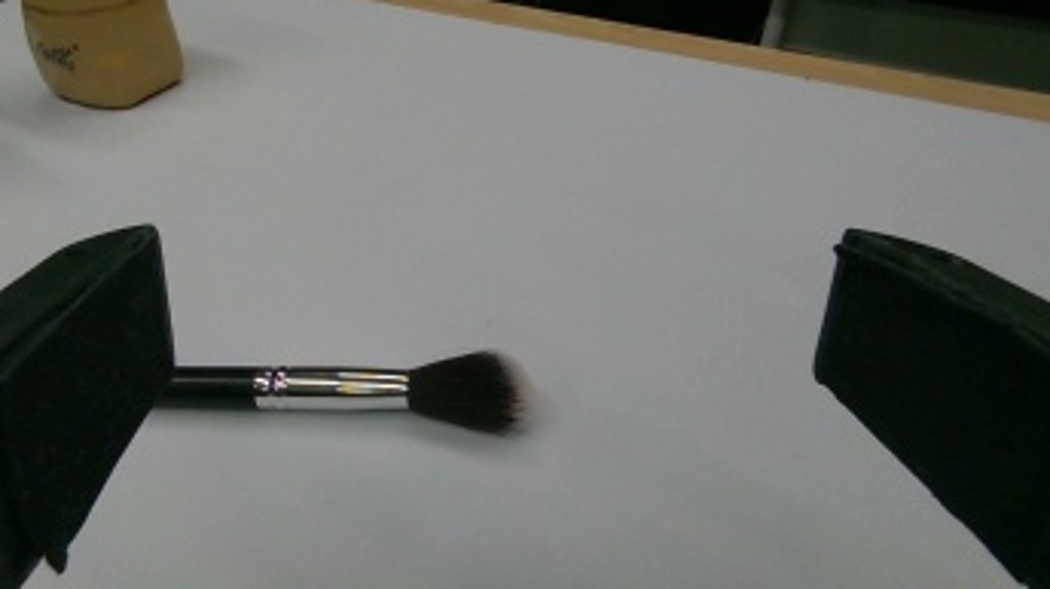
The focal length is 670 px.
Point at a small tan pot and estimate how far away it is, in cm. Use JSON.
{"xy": [99, 22], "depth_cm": 35.0}
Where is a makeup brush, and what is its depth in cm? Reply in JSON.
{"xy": [468, 392], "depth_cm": 18.1}
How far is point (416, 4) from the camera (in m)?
0.561
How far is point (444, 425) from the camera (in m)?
0.192
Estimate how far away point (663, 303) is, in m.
0.229
